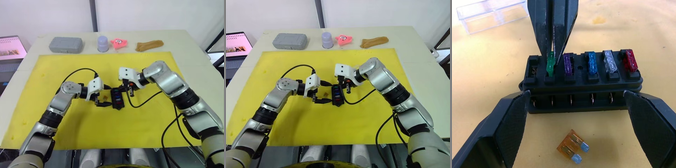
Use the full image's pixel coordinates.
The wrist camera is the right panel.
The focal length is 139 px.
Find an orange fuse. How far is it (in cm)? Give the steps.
Pixel: (573, 147)
Opposite edges: (566, 157), (581, 138)
Size in pixels = √((581 - 566)² + (157 - 138)²) = 24 px
True size ≈ 1.7 cm
Depth = focal length · true size / size in pixels = 139 · 1.7 / 24 = 9.8 cm
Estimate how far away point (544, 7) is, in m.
0.091
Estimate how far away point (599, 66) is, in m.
0.115
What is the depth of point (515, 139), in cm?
7.3
